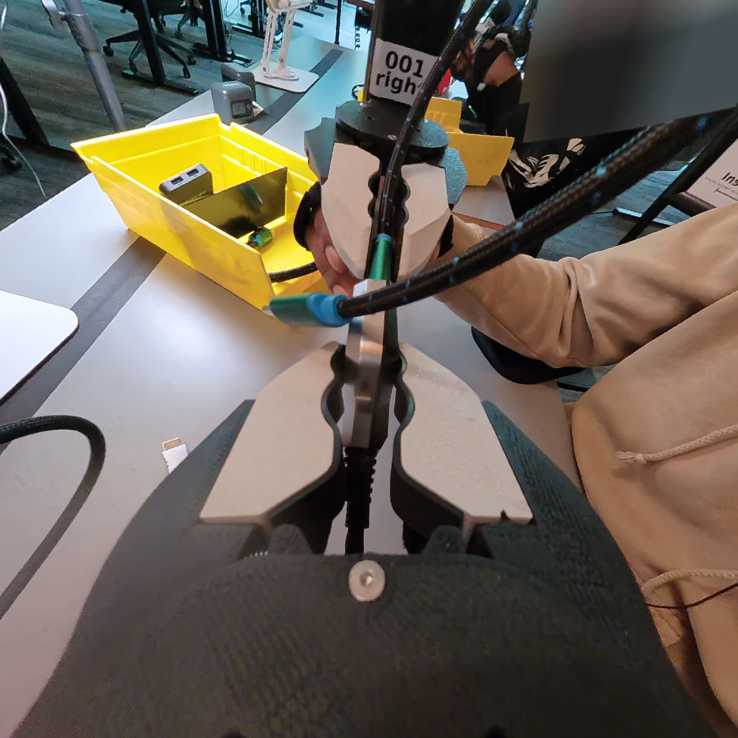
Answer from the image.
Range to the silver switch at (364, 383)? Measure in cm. I'd say 11 centimeters.
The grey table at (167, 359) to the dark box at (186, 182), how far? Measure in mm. Around 195 millimeters, point to point.
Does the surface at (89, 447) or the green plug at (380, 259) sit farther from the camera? The farther one is the surface at (89, 447).
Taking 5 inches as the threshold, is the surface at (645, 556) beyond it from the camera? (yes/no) yes
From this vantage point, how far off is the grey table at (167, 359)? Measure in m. I'd say 0.34 meters.
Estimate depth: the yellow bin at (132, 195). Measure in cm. Roughly 36 centimeters from the viewpoint.
